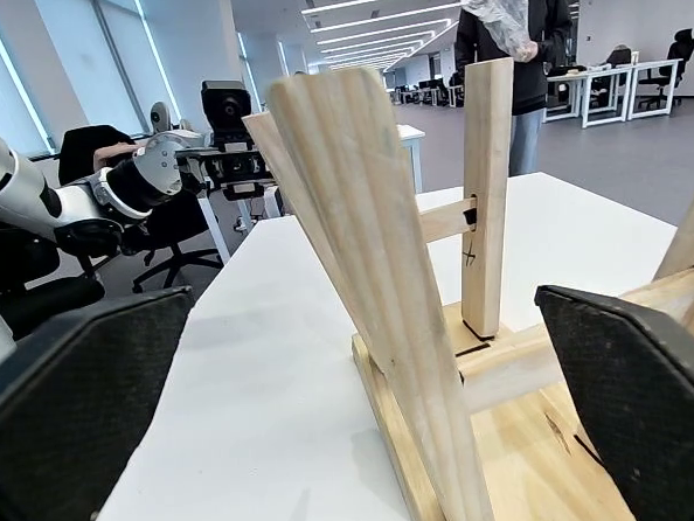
Next: the surface at 224,275 or the surface at 292,313, which is closer to the camera? Tell me briefly.
Looks like the surface at 292,313.

Next: the surface at 434,382 or the surface at 297,469, which is closer to the camera? Tell me briefly.
Looks like the surface at 434,382.

Next: the surface at 179,144 or the surface at 598,314, which is closer to the camera? Tell me briefly.
Looks like the surface at 598,314.

distance from camera to the surface at 657,335? Tell me briefly.
I'd estimate 5.9 cm.

How far is the surface at 434,382 from the surface at 292,313? Tell me briefly.
Estimated: 37.1 cm.

Say how far the surface at 224,275 is from the surface at 657,335. Tell me briefly.
Around 64.0 cm.

The surface at 297,469 is how far from the surface at 179,144? Tell me briefly.
roughly 34.2 cm

